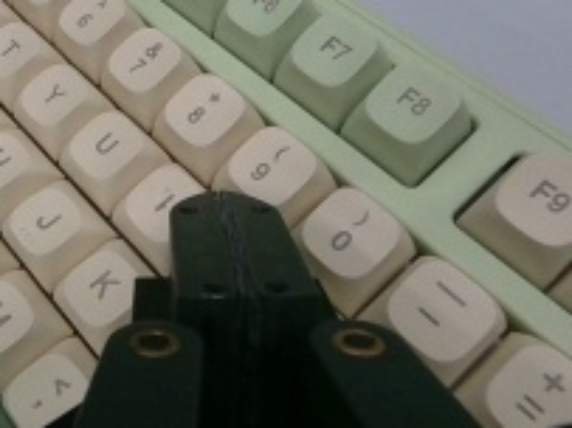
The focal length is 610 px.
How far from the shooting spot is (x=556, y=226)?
0.368ft

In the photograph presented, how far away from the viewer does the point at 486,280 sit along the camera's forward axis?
4.57 inches

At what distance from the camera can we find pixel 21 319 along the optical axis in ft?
0.351

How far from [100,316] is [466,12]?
0.415ft

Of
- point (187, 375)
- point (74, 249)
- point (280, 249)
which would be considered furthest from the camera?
point (74, 249)

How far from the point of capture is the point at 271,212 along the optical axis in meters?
0.107

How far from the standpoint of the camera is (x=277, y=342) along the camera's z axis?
0.074 meters

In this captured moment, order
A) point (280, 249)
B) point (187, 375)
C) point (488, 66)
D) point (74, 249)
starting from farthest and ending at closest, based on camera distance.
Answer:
point (488, 66) > point (74, 249) > point (280, 249) > point (187, 375)

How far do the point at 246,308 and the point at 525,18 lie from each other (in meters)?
0.134

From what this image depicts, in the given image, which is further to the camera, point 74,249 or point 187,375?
point 74,249

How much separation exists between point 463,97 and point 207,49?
54mm

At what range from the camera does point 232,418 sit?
7.5cm

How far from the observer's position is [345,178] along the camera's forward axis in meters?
0.124

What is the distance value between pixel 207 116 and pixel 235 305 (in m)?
0.060

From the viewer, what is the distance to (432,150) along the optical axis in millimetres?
123

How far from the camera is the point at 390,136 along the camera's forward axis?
0.399 feet

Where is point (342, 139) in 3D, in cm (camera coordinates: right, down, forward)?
(1.1, -1.6, 13.2)

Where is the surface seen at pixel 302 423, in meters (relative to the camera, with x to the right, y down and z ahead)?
(0.002, 0.025, 0.074)

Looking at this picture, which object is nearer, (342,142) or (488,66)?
(342,142)

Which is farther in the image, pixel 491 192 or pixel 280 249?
pixel 491 192

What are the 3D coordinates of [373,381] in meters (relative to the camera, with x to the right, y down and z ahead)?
(0.008, 0.017, 0.064)

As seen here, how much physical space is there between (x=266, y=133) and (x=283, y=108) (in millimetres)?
12

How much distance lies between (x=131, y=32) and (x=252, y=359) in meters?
0.089
